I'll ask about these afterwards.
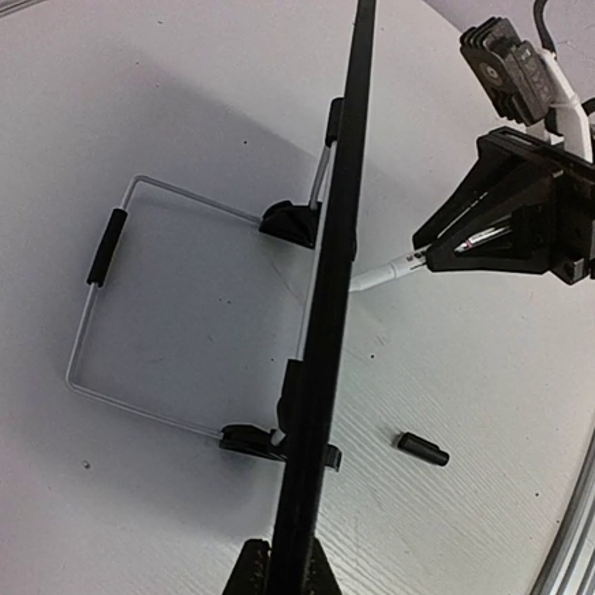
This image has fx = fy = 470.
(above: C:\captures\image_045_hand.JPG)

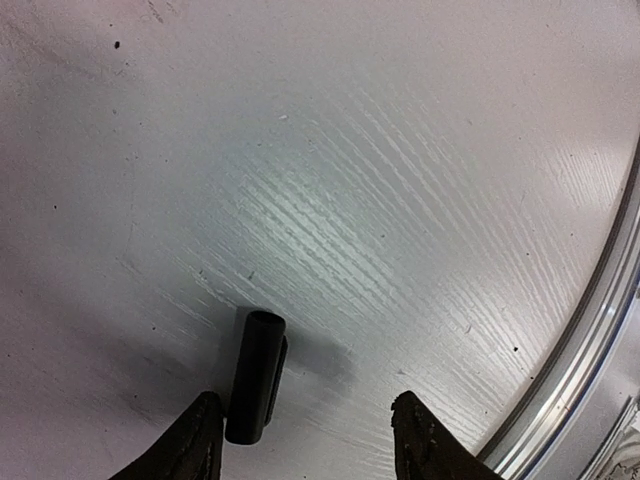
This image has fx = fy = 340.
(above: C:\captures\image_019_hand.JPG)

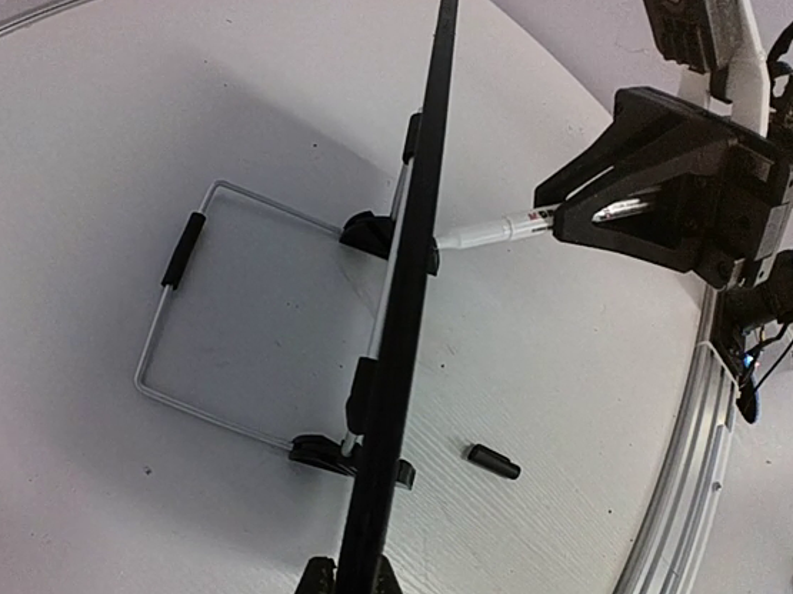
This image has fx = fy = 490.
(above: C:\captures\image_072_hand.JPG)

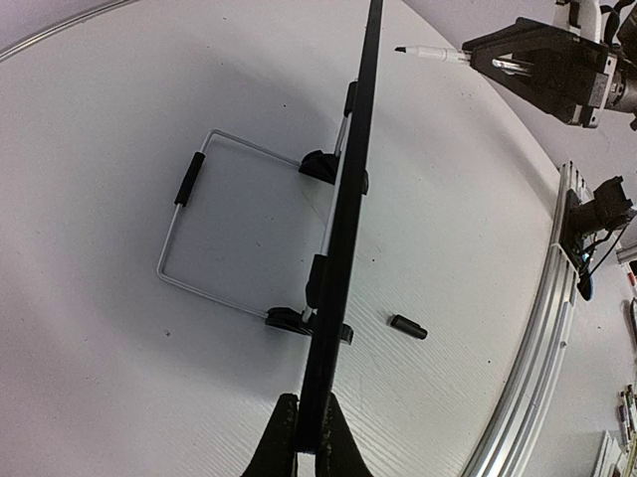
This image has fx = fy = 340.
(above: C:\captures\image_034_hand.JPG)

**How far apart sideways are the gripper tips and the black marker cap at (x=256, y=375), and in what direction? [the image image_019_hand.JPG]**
0.6 in to the left

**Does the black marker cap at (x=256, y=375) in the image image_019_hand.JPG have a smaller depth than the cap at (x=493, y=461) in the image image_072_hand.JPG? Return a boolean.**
true

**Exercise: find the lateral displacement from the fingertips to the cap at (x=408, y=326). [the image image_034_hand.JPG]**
3.8 in to the right

